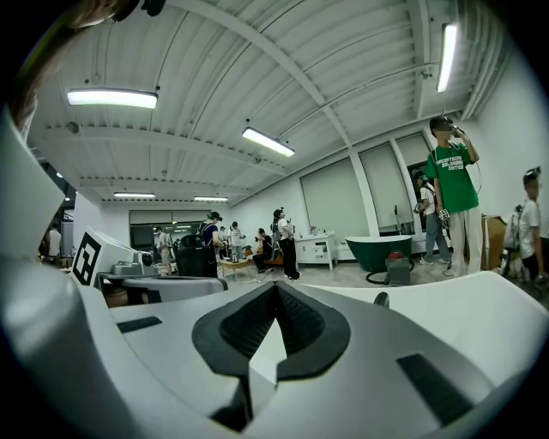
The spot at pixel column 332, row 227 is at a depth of 326.7 cm.
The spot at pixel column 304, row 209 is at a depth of 368.7 cm.
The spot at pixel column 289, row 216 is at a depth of 402.7 cm.
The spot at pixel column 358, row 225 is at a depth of 285.6 cm.
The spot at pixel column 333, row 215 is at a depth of 325.2 cm.
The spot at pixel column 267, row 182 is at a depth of 436.3 cm.
